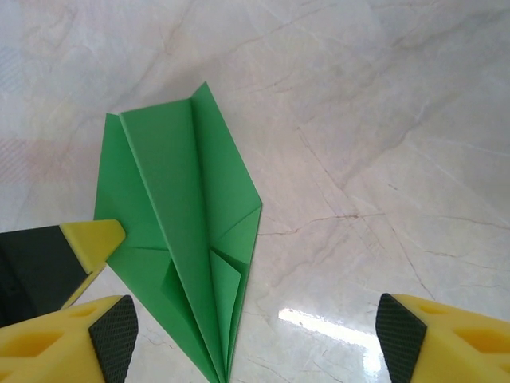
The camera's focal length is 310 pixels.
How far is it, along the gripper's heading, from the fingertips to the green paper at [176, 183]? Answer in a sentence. The green paper at [176, 183] lies ahead of the gripper tips, along the gripper axis, by 11.4cm.
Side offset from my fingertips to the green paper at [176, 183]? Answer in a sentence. The arm's lateral step to align the jaws with the green paper at [176, 183] is 5.0cm left.
